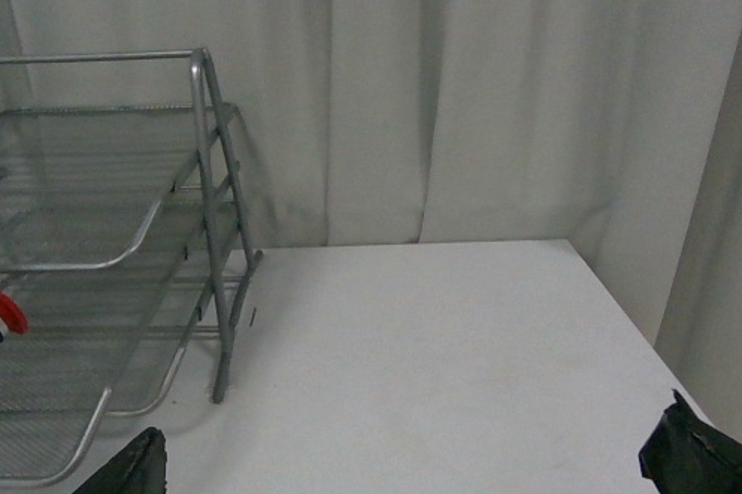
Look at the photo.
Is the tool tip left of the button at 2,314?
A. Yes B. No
B
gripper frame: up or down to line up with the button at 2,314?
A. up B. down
B
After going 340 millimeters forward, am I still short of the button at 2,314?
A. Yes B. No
B
